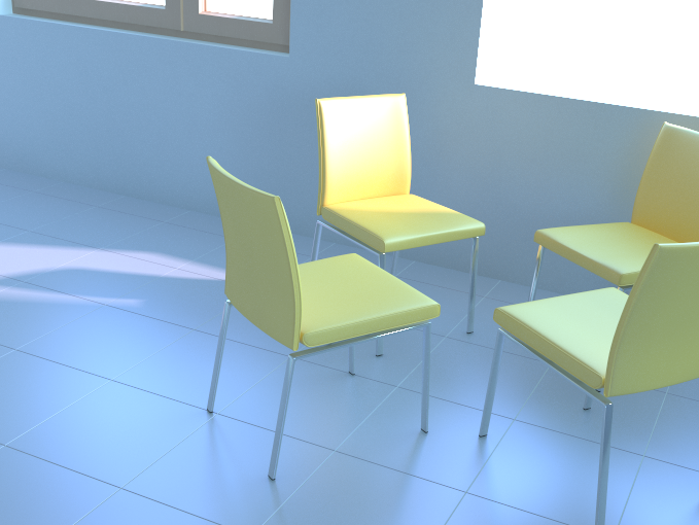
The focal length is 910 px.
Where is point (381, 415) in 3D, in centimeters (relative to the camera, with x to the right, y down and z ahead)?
(9, 42, 247)

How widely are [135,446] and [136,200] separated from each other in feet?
6.57

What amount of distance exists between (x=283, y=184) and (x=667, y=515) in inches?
84.0

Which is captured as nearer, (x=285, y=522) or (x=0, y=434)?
(x=285, y=522)

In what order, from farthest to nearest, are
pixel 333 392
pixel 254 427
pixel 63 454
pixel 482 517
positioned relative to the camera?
1. pixel 333 392
2. pixel 254 427
3. pixel 63 454
4. pixel 482 517

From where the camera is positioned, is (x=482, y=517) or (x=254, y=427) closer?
(x=482, y=517)

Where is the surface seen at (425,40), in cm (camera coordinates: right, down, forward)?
(27, -79, 328)

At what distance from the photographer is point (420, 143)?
341 cm

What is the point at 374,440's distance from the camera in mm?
2351

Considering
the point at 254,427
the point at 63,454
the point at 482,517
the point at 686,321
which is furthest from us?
the point at 254,427

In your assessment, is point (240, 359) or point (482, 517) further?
point (240, 359)

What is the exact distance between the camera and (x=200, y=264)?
343cm

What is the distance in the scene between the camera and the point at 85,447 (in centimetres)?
226

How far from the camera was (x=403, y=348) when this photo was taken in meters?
2.86

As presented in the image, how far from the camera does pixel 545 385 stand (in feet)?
8.77

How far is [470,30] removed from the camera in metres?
3.20

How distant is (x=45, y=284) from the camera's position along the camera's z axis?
3.18 m

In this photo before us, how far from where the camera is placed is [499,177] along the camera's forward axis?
3.31 meters

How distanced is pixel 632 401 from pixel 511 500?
0.67 m

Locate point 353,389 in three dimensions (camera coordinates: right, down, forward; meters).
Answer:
(0.01, 0.36, 2.59)

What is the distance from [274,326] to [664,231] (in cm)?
142

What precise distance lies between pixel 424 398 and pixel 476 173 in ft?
4.05

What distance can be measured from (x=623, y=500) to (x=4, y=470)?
1.46 m
